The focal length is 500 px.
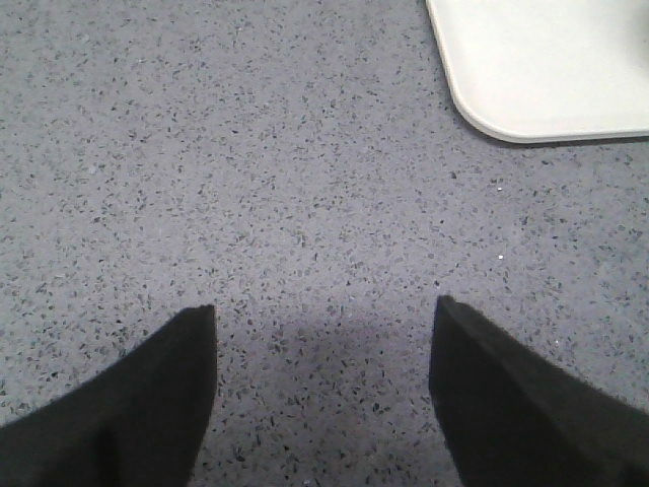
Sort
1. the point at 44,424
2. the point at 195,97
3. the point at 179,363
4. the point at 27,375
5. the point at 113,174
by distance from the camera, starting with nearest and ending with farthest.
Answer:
the point at 44,424 < the point at 179,363 < the point at 27,375 < the point at 113,174 < the point at 195,97

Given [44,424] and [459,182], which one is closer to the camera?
[44,424]

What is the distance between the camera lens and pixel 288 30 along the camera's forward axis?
0.291 metres

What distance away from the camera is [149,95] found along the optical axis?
0.869 ft

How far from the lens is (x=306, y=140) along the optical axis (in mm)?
258

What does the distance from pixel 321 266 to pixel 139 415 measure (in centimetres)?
15.3

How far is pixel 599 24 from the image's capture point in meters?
0.305

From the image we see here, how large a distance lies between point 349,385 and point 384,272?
0.052 meters

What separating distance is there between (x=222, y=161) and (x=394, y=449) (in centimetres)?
15.2

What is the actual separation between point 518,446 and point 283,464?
13.4 cm

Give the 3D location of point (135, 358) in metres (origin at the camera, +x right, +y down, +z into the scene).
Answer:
(-0.033, 0.024, 0.087)

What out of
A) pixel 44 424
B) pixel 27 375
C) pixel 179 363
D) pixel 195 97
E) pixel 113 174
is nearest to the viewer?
pixel 44 424

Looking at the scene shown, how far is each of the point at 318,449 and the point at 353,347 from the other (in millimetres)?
42

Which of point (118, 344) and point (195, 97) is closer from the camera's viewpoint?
point (118, 344)

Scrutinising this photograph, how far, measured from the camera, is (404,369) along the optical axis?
209mm

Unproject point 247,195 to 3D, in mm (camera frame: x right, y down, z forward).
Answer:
(-38, -12, 242)

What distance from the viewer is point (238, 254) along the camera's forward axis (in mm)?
228

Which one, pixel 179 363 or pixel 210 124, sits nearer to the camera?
pixel 179 363

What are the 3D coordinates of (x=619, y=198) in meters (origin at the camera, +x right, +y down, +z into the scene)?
(0.148, -0.011, 0.252)

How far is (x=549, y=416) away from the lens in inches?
2.79

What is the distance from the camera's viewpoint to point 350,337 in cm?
21.4

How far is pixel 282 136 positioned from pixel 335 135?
28 mm

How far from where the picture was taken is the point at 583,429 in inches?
2.66
